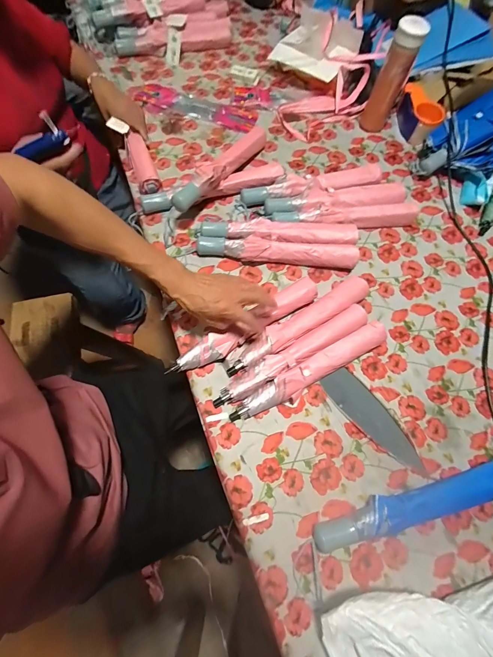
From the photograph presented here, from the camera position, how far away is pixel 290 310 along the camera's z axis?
58.5 cm

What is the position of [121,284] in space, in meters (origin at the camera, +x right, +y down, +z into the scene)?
(-0.433, -0.151, 1.009)

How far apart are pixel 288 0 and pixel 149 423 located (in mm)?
1628

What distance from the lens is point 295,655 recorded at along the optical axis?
404 millimetres

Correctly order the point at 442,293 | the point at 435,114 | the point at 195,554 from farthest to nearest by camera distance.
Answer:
the point at 195,554 → the point at 435,114 → the point at 442,293

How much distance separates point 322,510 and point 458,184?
2.867 ft

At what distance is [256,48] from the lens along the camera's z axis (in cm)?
100.1

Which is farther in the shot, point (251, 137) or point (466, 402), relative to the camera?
point (251, 137)

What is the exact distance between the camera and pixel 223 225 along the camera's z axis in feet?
2.09

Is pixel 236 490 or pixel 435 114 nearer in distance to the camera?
pixel 236 490

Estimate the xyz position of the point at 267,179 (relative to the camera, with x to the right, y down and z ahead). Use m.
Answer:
(0.050, -0.360, 0.708)

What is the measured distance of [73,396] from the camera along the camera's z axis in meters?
0.48

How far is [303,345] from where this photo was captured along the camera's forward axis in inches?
21.45

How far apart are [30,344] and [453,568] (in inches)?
36.25

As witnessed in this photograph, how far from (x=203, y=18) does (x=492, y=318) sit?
4.170 ft

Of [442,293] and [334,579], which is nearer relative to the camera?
[334,579]

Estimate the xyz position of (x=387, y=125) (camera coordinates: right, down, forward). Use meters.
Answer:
(0.423, -0.611, 0.878)

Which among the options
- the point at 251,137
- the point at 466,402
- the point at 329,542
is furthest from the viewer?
the point at 251,137

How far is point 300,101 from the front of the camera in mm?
860

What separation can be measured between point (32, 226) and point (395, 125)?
3.308ft

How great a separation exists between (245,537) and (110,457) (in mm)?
250

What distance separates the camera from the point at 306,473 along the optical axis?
497 mm

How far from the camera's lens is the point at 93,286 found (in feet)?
3.14
